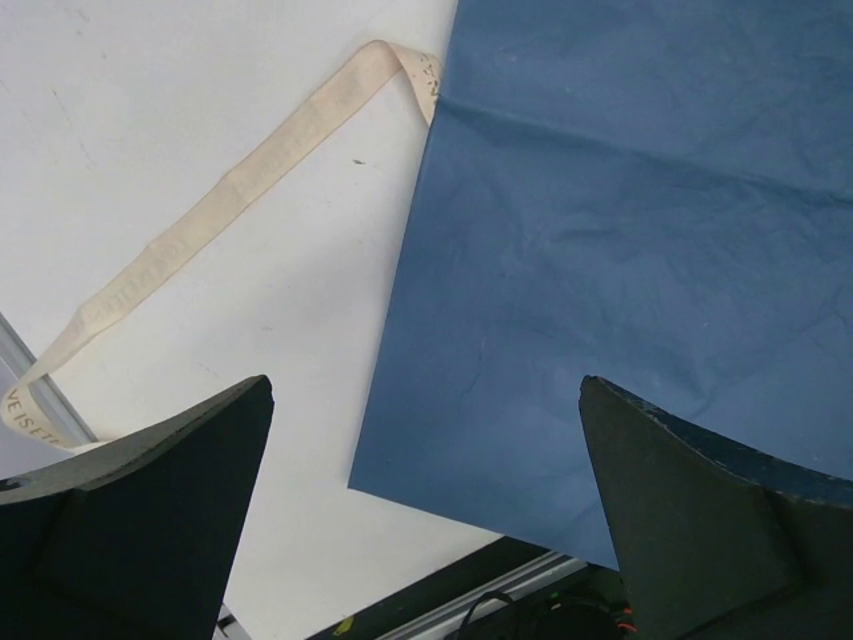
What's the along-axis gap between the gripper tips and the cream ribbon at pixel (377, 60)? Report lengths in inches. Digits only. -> 9.2
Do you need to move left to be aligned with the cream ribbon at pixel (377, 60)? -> Yes
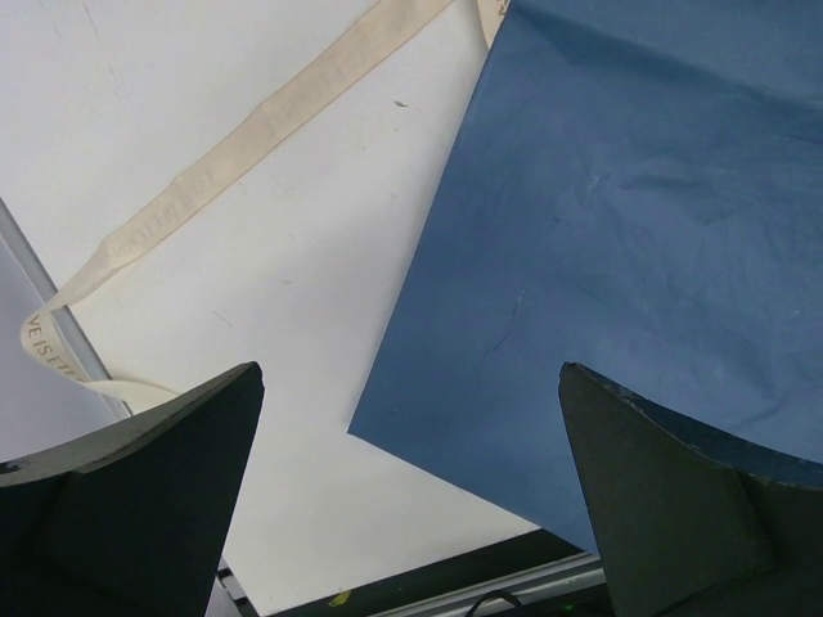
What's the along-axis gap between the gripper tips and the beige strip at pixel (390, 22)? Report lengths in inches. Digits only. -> 8.2
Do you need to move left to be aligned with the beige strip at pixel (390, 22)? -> Yes
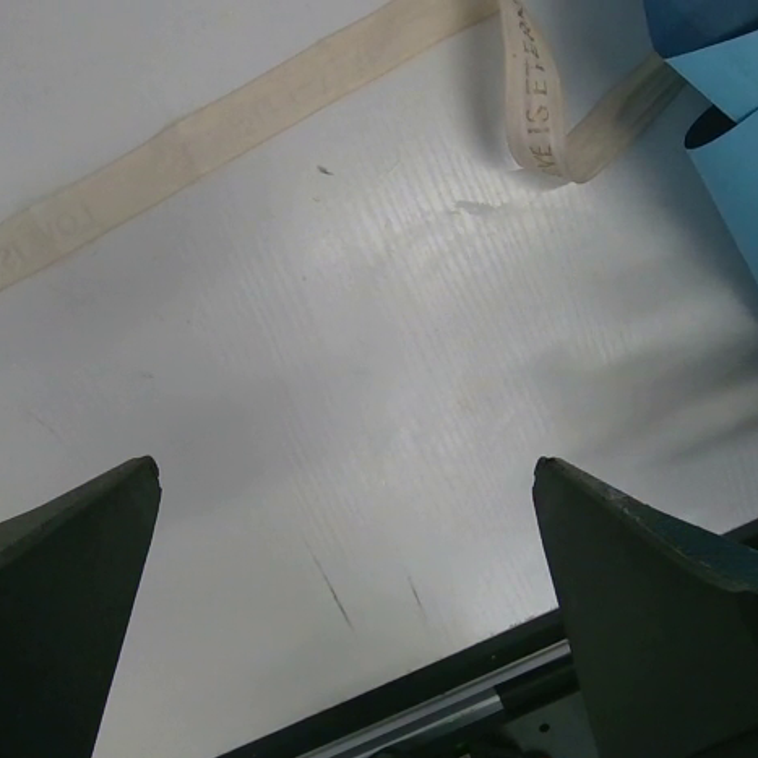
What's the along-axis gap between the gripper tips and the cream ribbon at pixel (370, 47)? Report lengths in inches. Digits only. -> 8.8
